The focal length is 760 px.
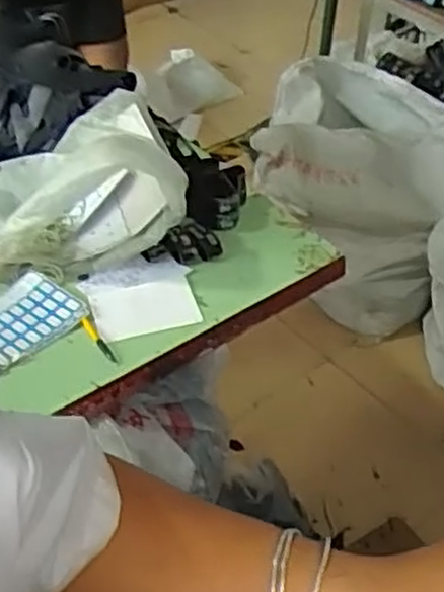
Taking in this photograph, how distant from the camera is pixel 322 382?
1.941m

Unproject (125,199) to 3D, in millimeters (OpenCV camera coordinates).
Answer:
(-143, -142, 1140)

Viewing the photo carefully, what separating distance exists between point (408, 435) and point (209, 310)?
0.956m

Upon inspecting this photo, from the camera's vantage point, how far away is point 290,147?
1.913 meters

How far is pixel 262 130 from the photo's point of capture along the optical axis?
6.285ft

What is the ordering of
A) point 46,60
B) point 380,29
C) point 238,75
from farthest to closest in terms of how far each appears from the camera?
point 238,75 > point 380,29 > point 46,60

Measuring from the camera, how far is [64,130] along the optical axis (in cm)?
121.2

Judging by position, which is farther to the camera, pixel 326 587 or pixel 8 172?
pixel 8 172

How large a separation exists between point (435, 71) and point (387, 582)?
194.6 centimetres

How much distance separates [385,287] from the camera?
1951 mm

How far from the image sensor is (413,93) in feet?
6.266

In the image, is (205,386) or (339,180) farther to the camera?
(339,180)

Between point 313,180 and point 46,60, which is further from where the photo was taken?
point 313,180

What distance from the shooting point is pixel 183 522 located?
0.384 metres

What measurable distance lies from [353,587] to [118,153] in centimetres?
78.0

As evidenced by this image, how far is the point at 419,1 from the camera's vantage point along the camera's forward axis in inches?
72.10

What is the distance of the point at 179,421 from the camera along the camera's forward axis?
43.16 inches

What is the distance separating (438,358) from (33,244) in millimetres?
1145

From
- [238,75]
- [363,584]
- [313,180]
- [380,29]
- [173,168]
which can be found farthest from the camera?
[238,75]

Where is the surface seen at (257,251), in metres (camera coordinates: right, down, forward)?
(0.057, -0.068, 1.202)

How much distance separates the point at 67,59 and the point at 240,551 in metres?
1.031

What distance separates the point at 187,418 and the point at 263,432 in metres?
0.801

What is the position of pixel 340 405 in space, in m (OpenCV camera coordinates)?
(0.302, 0.281, 1.915)
